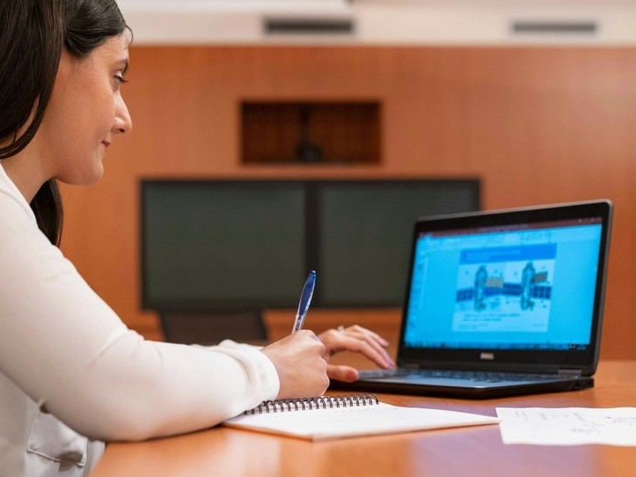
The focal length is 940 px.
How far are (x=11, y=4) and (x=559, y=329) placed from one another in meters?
0.90

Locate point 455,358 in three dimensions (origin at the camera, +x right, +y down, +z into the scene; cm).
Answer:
(23, 20, 160)

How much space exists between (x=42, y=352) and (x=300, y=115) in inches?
198

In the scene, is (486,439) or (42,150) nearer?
(486,439)

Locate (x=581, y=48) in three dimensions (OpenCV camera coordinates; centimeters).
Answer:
(155, -112, 573)

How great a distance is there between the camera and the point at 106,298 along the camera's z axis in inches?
203

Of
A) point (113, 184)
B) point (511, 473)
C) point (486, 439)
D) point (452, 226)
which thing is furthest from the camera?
point (113, 184)

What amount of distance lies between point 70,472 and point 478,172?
15.5 ft

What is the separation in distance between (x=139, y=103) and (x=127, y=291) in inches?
41.8

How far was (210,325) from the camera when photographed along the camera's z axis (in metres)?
3.77

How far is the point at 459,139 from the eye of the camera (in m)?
5.54

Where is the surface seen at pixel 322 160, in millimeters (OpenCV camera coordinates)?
(24, -467, 5655)

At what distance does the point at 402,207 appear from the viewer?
5463 millimetres

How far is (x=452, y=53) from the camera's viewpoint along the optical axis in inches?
219

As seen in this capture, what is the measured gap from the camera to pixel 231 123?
17.4 ft

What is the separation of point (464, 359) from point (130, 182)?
3885 millimetres

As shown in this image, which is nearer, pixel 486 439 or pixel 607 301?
pixel 486 439

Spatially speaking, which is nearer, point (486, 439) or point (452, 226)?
point (486, 439)

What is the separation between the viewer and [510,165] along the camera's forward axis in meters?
5.59

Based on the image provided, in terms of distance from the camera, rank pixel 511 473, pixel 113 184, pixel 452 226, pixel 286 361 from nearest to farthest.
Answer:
1. pixel 511 473
2. pixel 286 361
3. pixel 452 226
4. pixel 113 184

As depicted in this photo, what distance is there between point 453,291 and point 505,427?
73cm

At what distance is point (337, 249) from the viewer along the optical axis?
5.38 meters

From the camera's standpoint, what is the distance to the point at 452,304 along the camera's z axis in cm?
163
